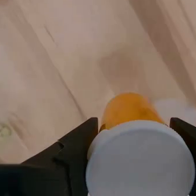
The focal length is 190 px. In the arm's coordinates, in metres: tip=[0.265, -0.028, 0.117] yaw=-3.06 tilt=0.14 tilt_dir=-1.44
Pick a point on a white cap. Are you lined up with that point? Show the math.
White cap: pixel (137, 156)
Spot straight below the gripper: (136, 124)
Offset right in the picture ≈ -0.003 m
Offset up in the picture ≈ -0.001 m
Picture right, in the arm's axes = (cos(yaw), sin(yaw)) = (cos(-3.06), sin(-3.06)) = (-0.997, -0.082)
Picture up, in the arm's axes = (-sin(yaw), cos(yaw)) = (0.082, -0.997)
Move = offset right · picture right + offset up · picture up = -0.003 · (-0.997, -0.082) + (-0.001) · (0.082, -0.997) = (0.003, 0.001) m
New position = tip + move = (0.265, -0.028) + (0.003, 0.001) = (0.268, -0.027) m
Length of the move = √(0.003² + 0.001²) = 0.003 m
Lined up (within 0.02 m)? 0.003 < 0.02, so yes
